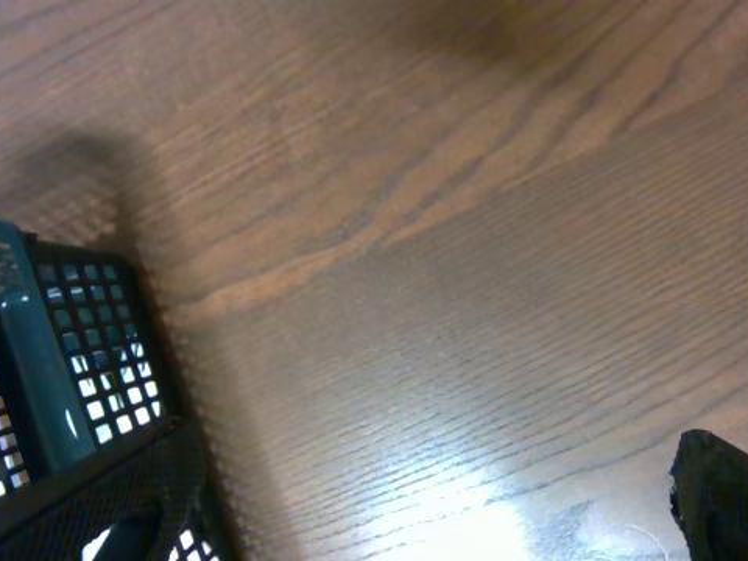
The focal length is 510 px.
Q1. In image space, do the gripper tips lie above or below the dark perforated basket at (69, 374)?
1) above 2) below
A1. 2

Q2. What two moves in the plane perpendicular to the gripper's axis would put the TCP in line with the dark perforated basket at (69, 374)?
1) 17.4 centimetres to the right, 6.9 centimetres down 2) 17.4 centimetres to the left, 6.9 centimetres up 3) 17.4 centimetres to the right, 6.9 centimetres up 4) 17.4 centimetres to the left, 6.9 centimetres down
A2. 4

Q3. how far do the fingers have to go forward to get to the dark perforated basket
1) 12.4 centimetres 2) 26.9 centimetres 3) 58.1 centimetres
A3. 1

